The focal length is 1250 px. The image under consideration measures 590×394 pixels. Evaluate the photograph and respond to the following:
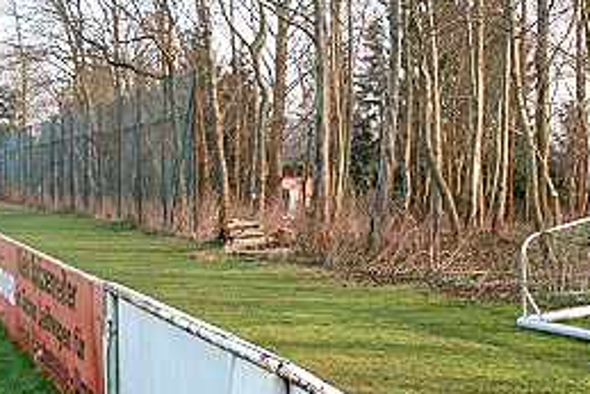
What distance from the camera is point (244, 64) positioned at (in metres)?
33.3

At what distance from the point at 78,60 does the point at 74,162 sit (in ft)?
22.7

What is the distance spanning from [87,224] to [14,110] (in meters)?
37.9

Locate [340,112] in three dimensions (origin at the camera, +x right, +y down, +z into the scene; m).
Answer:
(0.99, -1.84, 27.41)

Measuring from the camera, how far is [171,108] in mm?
29301

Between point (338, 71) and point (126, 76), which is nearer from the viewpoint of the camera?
point (338, 71)

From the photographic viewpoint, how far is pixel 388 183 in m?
18.9

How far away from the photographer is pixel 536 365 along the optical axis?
9.48 m

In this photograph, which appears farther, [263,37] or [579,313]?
[263,37]

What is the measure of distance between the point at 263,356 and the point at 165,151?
85.1 feet

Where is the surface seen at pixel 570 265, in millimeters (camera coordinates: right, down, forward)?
(2997, 745, 13594)

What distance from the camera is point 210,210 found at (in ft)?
86.3

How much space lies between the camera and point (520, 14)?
2294cm

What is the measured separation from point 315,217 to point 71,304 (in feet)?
41.1

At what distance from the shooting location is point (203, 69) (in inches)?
1118

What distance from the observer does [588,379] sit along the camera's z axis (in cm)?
880

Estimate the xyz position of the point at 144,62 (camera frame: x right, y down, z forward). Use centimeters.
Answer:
(-420, -375, 3507)

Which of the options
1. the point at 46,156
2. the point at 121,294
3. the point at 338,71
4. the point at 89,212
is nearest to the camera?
the point at 121,294

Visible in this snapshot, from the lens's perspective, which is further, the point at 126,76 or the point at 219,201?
the point at 126,76

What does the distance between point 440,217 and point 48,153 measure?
32171 millimetres

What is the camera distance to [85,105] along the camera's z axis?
41530 mm

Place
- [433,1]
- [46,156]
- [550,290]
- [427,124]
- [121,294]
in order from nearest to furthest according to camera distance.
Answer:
[121,294], [550,290], [427,124], [433,1], [46,156]

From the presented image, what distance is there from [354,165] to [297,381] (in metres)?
34.5
